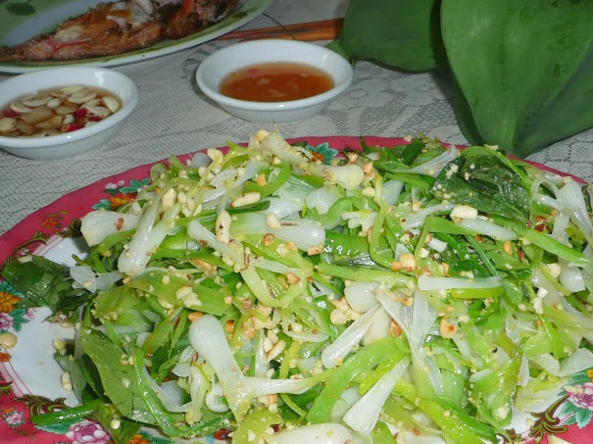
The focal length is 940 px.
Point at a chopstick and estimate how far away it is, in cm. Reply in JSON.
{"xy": [292, 31], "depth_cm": 68.4}
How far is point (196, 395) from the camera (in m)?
0.38
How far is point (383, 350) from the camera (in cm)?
37.6
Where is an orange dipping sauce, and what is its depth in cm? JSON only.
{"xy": [275, 82], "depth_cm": 60.6}
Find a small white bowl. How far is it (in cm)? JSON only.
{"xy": [48, 81], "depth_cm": 60.4}
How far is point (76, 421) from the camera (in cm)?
37.4
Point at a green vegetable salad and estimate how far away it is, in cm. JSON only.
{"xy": [335, 298], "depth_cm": 39.1}
